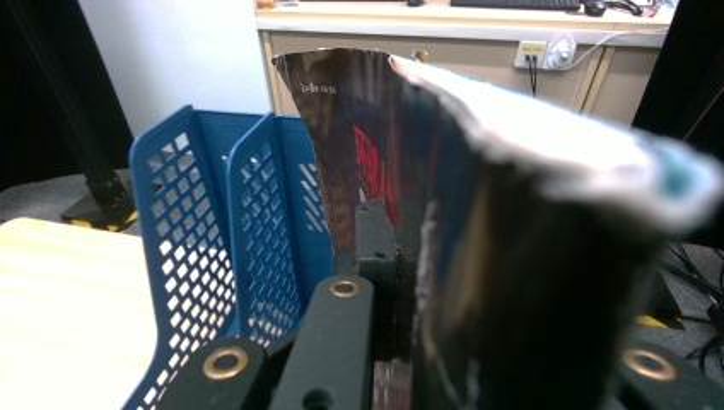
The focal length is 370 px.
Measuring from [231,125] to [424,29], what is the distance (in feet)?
3.545

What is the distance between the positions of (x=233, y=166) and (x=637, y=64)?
4.592ft

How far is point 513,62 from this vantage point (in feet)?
4.092

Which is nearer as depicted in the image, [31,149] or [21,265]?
[21,265]

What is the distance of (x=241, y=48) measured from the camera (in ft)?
4.647

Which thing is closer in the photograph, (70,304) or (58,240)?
(70,304)

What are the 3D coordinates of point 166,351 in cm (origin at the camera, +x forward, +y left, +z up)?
(35.0, 18.5, -13.9)

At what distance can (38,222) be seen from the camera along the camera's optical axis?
631 mm

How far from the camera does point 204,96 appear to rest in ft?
5.129

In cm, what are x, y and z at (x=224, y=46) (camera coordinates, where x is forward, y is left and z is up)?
(142.0, 52.5, 60.6)

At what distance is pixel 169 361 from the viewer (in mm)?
356

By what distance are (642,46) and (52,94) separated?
6.583ft

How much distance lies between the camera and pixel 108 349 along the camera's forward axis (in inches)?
17.46

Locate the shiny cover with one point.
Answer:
(359, 163)

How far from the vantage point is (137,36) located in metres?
1.427

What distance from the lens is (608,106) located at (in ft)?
4.183

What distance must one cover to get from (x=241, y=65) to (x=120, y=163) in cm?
70.8

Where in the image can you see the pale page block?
[548, 144]

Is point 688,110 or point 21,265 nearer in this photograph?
point 21,265
